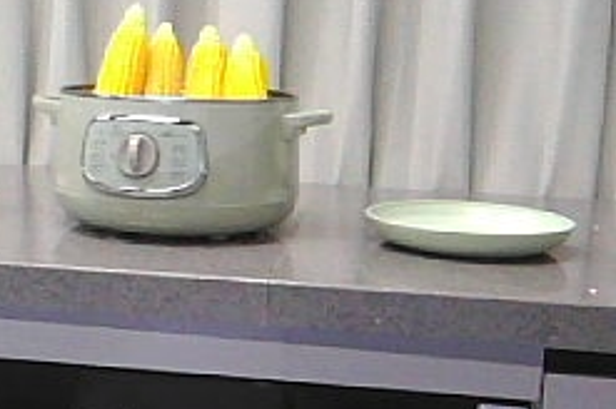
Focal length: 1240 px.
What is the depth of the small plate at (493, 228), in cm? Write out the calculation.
Physical size ≈ 17.9 cm
Opposite edges: (377, 228), (572, 228)
Apparent size = 572 - 377 = 195 px
Depth = focal length * physical size / apparent size = 1240 * 17.9 / 195 = 113.8 cm
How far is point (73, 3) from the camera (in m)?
1.617
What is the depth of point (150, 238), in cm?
117.4
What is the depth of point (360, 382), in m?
1.040
